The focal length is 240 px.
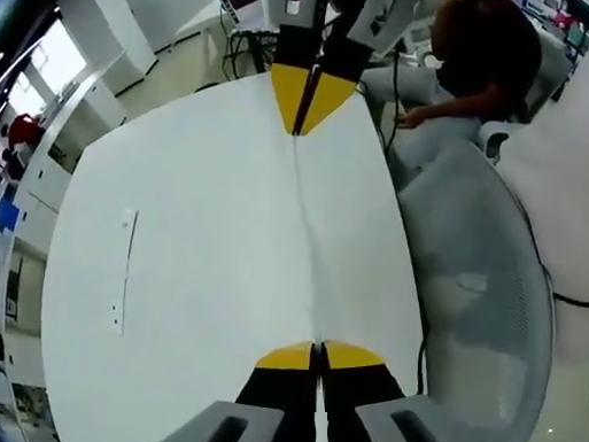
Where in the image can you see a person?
[481,56]

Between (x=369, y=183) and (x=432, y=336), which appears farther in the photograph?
(x=369, y=183)

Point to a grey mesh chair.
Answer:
[475, 297]

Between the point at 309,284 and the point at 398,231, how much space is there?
0.546ft

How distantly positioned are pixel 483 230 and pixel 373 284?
180 mm

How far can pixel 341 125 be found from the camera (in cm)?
48.9

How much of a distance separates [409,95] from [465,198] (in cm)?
78.9

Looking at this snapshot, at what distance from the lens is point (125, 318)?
0.396m

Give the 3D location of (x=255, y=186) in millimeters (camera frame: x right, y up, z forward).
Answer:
(-75, 66, 460)

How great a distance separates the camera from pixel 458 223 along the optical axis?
287 mm

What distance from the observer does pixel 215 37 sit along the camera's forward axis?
2.277m

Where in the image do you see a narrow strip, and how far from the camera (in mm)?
(122, 273), 444 mm

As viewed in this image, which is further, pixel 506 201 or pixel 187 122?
pixel 187 122

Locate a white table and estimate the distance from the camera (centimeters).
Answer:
(194, 297), 38.7 centimeters

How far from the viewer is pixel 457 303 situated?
282 mm

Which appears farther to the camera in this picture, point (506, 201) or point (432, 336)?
point (432, 336)

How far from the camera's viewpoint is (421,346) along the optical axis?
0.933 feet

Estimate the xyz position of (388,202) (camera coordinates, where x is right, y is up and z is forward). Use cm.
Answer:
(15.9, 3.2, 39.2)

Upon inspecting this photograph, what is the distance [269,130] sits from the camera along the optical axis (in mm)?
524

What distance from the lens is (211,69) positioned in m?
2.375

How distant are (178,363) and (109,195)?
20.91 inches
